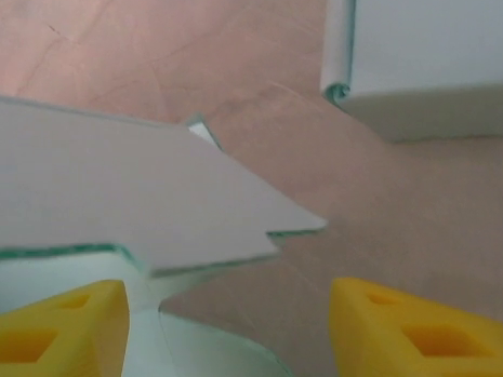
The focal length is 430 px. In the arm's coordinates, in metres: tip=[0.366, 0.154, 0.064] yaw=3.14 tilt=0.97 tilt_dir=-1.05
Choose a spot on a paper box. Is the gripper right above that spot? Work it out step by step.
Paper box: at (449, 31)
Spot straight below the gripper: (328, 296)
Offset right in the image ≈ 0.051 m
Offset up in the image ≈ 0.053 m
Image right, in the arm's axes = (cos(yaw), sin(yaw)) = (cos(3.14), sin(3.14)) = (-1.000, 0.002)
Image up, in the arm's axes = (-sin(yaw), cos(yaw)) = (-0.002, -1.000)
Move = offset right × image right + offset up × image up = 0.051 × (-1.000, 0.002) + 0.053 × (-0.002, -1.000) = (-0.051, -0.053) m
Goal = tip + move = (0.366, 0.154) + (-0.051, -0.053) = (0.315, 0.101) m
Length of the move = √((-0.051)² + (-0.053)²) = 0.074 m
Lined up (within 0.02 m)? 0.074 ≥ 0.02, so no
